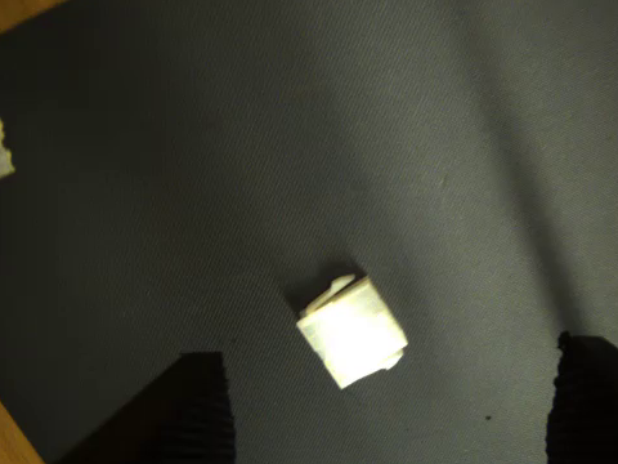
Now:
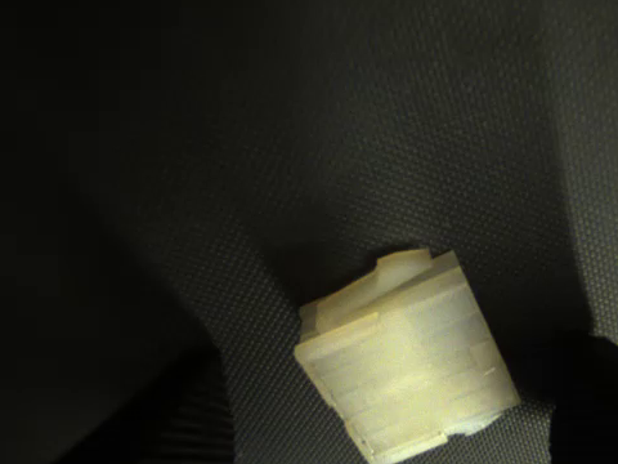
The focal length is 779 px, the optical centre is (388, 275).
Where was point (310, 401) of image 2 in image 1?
[303, 348]
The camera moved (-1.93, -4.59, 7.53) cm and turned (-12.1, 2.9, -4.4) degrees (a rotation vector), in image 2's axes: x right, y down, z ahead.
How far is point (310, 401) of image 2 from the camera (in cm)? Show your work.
Same point in image 1: (303, 348)
Lens distortion: small
Without the rotation = (303, 348) rotated by (12.1, -2.9, 4.4) degrees = (263, 175)
Parallax in y = 175 - 401 = -226 px
Pixels from centre = 175 - 275 = -100 px
Depth = (focal length · move down - pixels from centre · move ahead) / parallax = (779 · (-4.59) - (-100) · 7.53) / (-226) = (-3575.61 - (-753)) / (-226) = -2822.61 / (-226) = 12.5 cm
